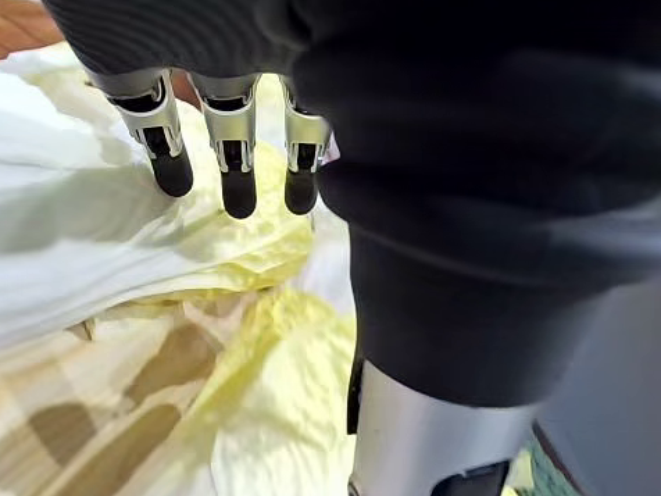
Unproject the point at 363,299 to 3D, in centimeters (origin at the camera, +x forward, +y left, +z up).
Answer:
(6.9, -0.5, -0.9)

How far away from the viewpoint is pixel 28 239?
14.4 cm

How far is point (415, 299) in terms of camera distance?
0.207 ft

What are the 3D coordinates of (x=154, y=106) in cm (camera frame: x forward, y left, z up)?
(13.0, 5.4, 4.3)

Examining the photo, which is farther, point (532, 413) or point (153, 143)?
point (153, 143)

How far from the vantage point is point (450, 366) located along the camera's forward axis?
63 millimetres

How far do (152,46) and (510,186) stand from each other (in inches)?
3.02

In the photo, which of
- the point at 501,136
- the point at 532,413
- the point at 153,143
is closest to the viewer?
the point at 501,136

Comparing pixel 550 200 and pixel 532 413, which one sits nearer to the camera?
pixel 550 200

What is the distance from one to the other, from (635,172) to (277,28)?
55mm

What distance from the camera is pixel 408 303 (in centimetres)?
6.4

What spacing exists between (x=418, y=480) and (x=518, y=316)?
36 millimetres

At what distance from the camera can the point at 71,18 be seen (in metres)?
0.079

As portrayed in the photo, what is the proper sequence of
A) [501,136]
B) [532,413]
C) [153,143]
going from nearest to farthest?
1. [501,136]
2. [532,413]
3. [153,143]

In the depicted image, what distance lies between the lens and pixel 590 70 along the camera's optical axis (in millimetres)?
46

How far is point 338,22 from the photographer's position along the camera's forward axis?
0.194ft

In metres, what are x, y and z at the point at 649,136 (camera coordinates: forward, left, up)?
(0.047, -0.034, 0.012)

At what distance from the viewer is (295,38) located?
69 mm

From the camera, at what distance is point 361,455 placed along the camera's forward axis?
0.261 feet

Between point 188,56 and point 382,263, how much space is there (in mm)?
62

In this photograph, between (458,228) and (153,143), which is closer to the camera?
(458,228)
